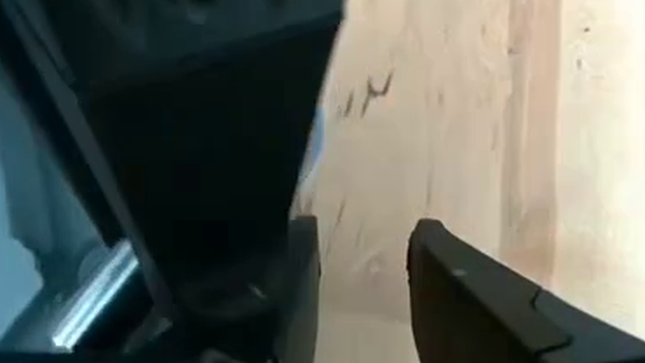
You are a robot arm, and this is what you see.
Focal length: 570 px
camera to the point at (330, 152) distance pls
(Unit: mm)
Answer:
136 mm or so.
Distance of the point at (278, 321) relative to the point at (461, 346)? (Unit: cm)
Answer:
It comes to 2.7 cm.
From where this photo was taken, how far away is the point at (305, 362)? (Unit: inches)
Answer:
About 3.2 in from the camera.
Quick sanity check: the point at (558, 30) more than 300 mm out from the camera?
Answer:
nope
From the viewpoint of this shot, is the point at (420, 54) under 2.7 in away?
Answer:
nope
